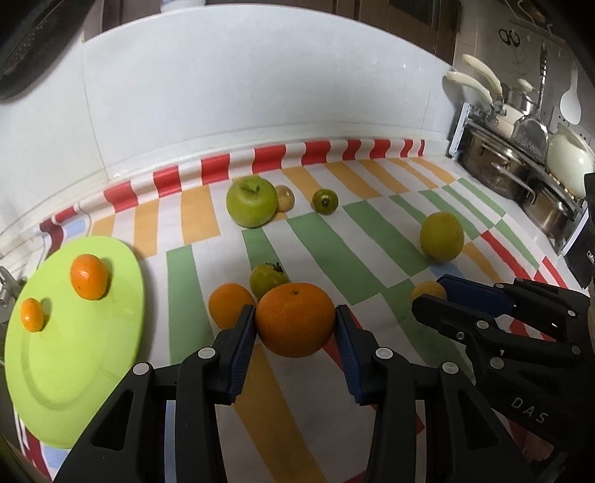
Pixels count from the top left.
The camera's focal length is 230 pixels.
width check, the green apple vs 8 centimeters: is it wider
no
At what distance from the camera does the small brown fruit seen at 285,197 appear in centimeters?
23.1 centimeters
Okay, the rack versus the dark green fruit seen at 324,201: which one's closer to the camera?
the dark green fruit
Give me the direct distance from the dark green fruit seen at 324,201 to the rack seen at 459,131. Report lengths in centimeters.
47.9 centimeters
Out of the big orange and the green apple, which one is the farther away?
the green apple
